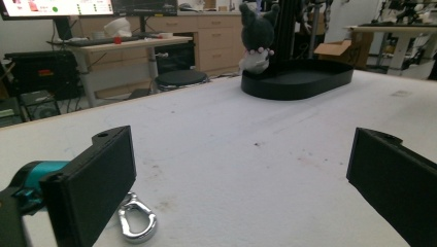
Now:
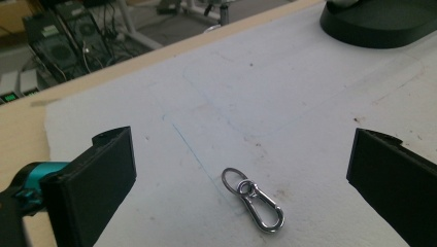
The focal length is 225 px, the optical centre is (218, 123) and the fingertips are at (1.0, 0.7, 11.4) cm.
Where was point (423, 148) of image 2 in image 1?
[312, 161]
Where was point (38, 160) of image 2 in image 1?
out of view
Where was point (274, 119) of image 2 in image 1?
[179, 147]
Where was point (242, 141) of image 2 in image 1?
[140, 164]
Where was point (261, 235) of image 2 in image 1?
[125, 245]
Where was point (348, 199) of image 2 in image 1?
[235, 205]
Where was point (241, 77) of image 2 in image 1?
[160, 120]
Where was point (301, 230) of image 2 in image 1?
[174, 237]
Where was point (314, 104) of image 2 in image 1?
[221, 135]
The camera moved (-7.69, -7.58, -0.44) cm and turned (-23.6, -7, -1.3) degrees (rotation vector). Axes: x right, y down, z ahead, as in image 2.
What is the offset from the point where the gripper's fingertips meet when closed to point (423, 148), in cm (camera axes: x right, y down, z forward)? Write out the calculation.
Same point in image 1: (312, 161)
Lens distortion: small
Corrected for the turn = (312, 161) rotated by (23.6, 7, 1.3) degrees = (348, 69)
Disparity in y = 69 - 148 = -79 px
Pixels from centre = 69 - 123 = -54 px
Depth = (focal length · move down - pixels from centre · move ahead) / disparity = (225 · (-7.58) - (-54) · (-0.44)) / (-79) = (-1705.5 - 23.76) / (-79) = -1729.26 / (-79) = 21.9 cm
Right of the camera ≈ 20.2 cm
Down from the camera ≈ 2.5 cm
From the fingertips = (right, down, depth) - fingertips = (20.2, 2.5, 21.9) - (1.0, 0.7, 11.4) = (19.2, 1.8, 10.5) cm
Would closing now pinch that exact spot? no
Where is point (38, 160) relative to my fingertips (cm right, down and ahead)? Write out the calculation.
Same point in image 1: out of view, so can't triangulate
Depth ≈ 25.2 cm
Right of the camera ≈ -20.5 cm
Down from the camera ≈ 4.2 cm
From the fingertips = (right, down, depth) - fingertips = (-20.5, 4.2, 25.2) - (1.0, 0.7, 11.4) = (-21.5, 3.5, 13.8) cm
Would closing now pinch that exact spot? no
